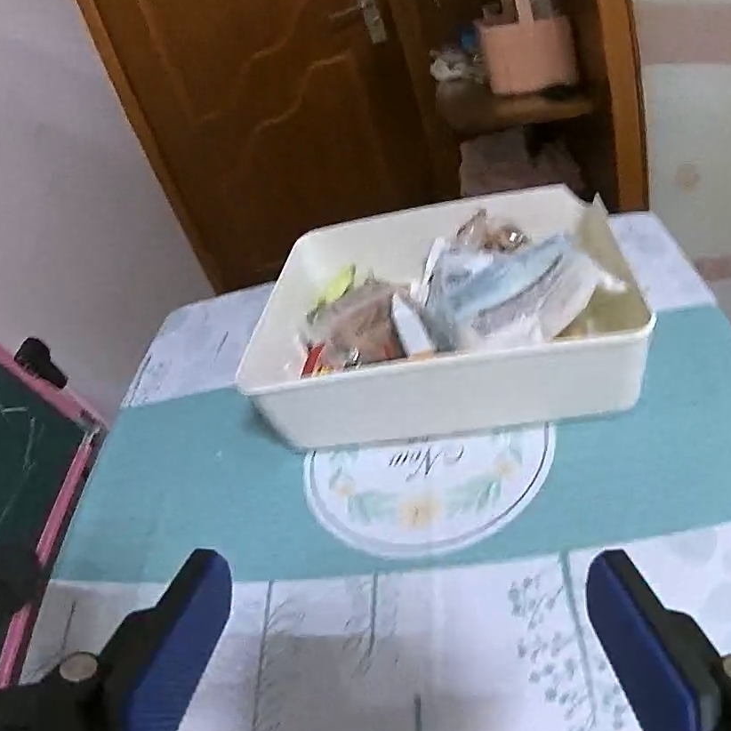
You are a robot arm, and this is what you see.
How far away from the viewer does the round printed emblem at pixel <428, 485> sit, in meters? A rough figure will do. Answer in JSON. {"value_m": 0.40}
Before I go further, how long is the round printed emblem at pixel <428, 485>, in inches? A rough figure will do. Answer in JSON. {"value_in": 7}
